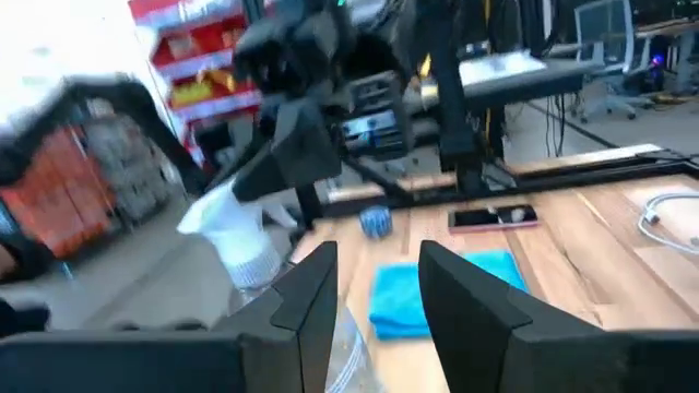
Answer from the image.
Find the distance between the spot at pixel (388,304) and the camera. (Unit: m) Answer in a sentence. The spot at pixel (388,304) sits 0.482 meters from the camera.
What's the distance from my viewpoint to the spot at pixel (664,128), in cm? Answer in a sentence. In this image, the depth of the spot at pixel (664,128) is roughly 322.7 centimeters.
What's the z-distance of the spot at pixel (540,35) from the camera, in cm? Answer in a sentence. The distance from the camera to the spot at pixel (540,35) is 136.5 centimeters.
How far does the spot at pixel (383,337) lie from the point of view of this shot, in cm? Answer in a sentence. The spot at pixel (383,337) lies at roughly 43.8 centimeters from the camera.
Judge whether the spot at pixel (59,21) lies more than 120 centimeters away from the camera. Yes.
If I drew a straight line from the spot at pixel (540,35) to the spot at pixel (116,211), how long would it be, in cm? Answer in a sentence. The distance from the spot at pixel (540,35) to the spot at pixel (116,211) is 411.9 centimeters.
